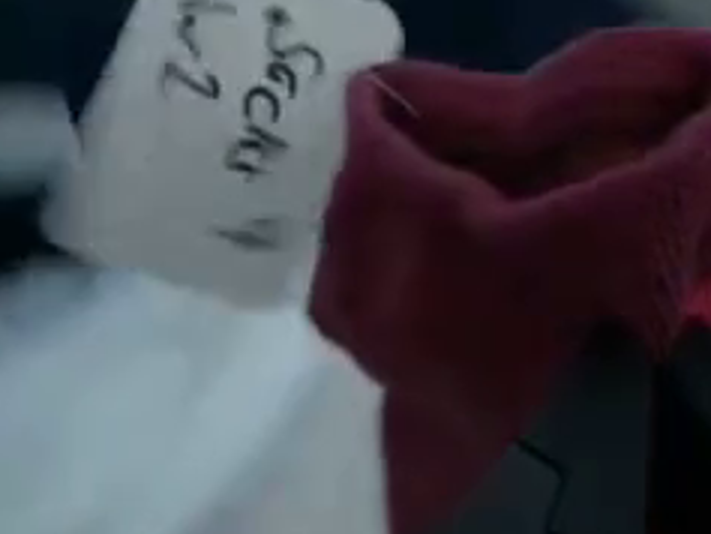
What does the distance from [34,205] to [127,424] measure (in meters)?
0.139

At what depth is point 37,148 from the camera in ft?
1.263

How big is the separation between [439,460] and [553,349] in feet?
0.088

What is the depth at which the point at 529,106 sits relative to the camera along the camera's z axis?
11.7cm

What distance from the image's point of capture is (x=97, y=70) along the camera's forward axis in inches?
15.49

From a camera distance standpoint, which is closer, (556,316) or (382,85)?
(556,316)

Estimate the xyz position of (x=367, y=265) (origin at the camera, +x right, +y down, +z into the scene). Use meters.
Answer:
(0.002, 0.000, 0.123)

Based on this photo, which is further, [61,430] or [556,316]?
[61,430]

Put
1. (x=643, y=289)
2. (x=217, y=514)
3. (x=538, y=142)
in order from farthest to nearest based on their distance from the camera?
(x=217, y=514), (x=538, y=142), (x=643, y=289)

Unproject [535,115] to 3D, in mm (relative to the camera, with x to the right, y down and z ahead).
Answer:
(22, -19, 117)

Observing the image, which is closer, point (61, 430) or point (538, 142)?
point (538, 142)

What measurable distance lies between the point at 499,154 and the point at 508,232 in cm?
2.1

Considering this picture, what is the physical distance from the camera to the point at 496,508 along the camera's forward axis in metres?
0.064

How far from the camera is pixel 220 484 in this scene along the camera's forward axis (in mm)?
264

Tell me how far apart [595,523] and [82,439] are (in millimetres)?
238

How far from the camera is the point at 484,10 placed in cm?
42.8

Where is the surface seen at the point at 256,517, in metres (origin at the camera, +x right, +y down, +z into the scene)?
(-0.024, 0.064, 0.265)

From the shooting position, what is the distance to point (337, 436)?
0.901ft

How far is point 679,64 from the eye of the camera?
10.9cm

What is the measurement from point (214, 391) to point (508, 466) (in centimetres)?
21.7

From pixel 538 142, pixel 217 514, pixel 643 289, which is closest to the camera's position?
pixel 643 289

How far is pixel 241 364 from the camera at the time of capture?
0.933ft
